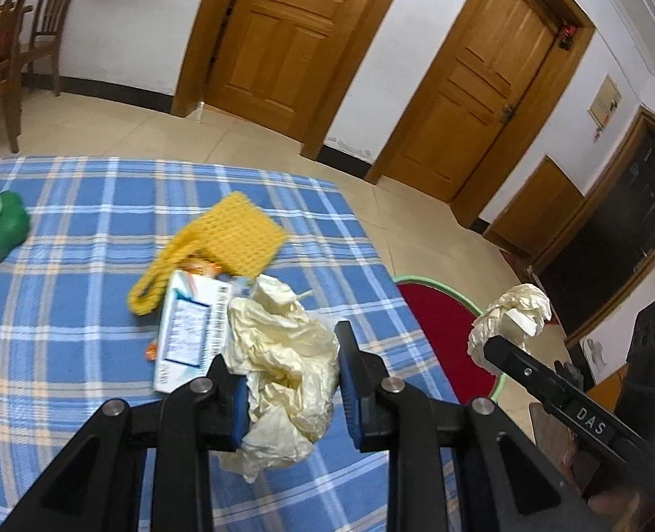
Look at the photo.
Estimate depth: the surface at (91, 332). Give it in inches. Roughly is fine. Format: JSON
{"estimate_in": 7}
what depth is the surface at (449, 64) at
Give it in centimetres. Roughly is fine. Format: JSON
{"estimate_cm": 139}
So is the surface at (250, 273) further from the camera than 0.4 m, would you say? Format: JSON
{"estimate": false}
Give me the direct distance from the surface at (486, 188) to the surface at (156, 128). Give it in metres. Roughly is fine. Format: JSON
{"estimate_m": 2.30}
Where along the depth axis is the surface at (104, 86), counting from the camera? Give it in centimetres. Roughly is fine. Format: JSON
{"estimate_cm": 129}
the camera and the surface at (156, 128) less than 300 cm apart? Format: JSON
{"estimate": true}
